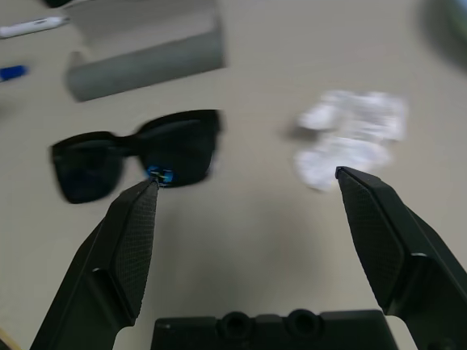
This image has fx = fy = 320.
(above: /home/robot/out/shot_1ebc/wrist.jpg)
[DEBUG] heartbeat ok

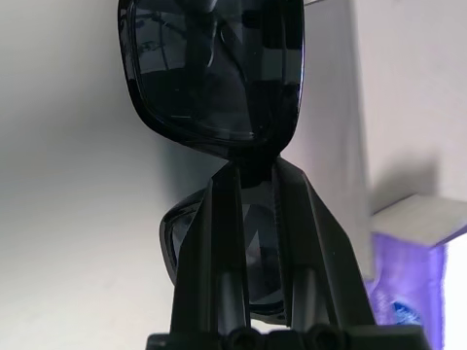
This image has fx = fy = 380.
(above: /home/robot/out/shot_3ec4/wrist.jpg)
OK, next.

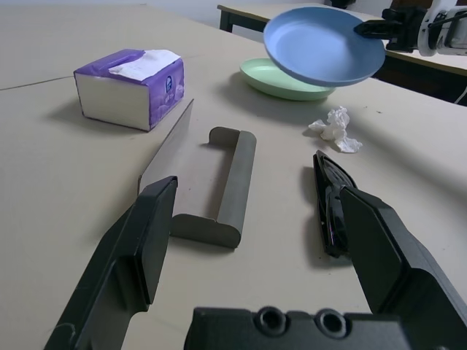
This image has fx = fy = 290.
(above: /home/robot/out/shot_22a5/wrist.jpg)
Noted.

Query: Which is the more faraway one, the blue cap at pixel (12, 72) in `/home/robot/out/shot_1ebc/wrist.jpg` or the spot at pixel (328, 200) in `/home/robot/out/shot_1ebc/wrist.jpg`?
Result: the blue cap at pixel (12, 72) in `/home/robot/out/shot_1ebc/wrist.jpg`
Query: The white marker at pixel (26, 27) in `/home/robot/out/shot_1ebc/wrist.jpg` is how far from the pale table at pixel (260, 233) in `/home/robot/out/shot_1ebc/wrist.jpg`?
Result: roughly 17.6 inches
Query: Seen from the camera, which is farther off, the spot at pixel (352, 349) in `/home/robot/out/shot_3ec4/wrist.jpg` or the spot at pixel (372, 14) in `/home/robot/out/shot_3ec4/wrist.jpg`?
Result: the spot at pixel (372, 14) in `/home/robot/out/shot_3ec4/wrist.jpg`
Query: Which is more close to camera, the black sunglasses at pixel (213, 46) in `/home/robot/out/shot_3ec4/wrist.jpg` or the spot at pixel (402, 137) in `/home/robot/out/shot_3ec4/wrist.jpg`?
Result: the black sunglasses at pixel (213, 46) in `/home/robot/out/shot_3ec4/wrist.jpg`
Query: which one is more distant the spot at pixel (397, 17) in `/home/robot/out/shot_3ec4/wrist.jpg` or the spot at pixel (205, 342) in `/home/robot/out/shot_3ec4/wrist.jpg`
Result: the spot at pixel (397, 17) in `/home/robot/out/shot_3ec4/wrist.jpg`
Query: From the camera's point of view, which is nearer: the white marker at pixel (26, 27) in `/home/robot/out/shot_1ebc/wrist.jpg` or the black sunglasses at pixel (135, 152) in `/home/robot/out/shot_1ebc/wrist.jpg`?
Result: the black sunglasses
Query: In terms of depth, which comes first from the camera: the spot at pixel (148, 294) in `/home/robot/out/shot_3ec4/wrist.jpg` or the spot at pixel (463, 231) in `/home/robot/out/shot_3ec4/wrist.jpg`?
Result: the spot at pixel (148, 294) in `/home/robot/out/shot_3ec4/wrist.jpg`
